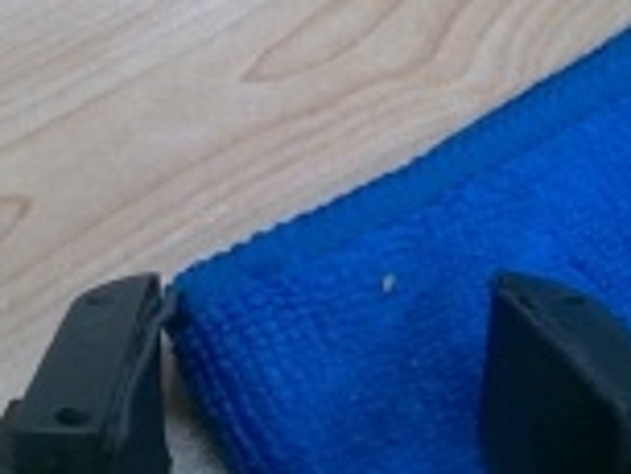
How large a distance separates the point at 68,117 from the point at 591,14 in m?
0.084

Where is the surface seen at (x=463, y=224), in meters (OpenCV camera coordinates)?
(0.017, -0.001, 0.109)

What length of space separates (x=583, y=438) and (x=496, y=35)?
0.281 feet

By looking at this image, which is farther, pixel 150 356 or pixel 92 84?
pixel 92 84

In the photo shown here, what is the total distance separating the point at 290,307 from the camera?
99 mm

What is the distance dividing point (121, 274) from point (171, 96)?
0.030m

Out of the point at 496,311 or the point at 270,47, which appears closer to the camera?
the point at 496,311

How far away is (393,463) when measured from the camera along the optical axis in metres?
0.093

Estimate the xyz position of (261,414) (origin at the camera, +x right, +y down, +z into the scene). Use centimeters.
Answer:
(-0.6, 1.9, 9.2)

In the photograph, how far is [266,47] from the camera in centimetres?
13.9

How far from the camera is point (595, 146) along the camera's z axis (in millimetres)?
119

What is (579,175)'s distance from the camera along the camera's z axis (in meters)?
0.116

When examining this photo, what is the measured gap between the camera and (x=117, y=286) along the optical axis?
3.58 inches

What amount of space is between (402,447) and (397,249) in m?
0.023

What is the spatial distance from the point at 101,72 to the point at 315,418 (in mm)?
68

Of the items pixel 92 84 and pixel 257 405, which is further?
pixel 92 84

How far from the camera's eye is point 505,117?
131 millimetres

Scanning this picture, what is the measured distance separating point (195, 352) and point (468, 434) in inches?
1.19

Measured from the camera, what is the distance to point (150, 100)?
13.2cm

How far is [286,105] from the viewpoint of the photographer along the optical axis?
0.134 meters

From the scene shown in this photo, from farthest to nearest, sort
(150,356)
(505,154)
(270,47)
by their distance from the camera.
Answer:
(270,47)
(505,154)
(150,356)

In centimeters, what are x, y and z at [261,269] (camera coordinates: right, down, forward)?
(-0.6, 0.4, 10.1)

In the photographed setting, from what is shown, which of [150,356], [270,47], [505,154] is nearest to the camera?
[150,356]
